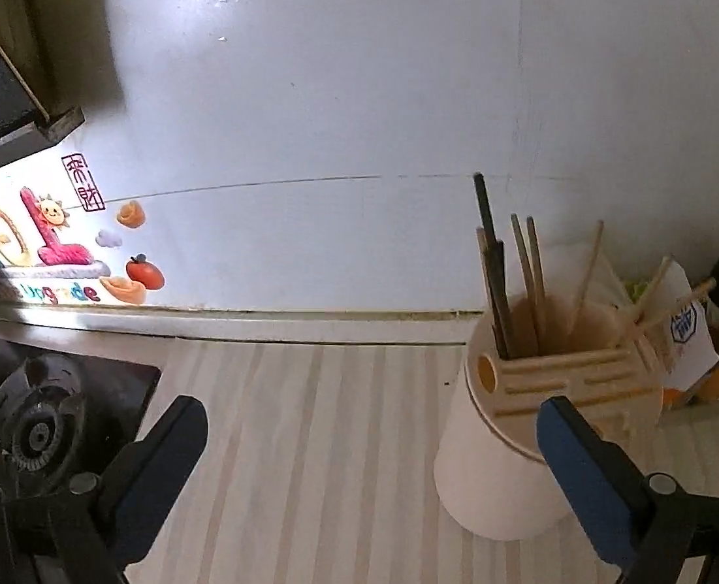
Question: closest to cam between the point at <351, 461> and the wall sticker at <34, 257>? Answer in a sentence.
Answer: Comparing the point at <351, 461> and the wall sticker at <34, 257>, the smaller distance from the camera belongs to the point at <351, 461>.

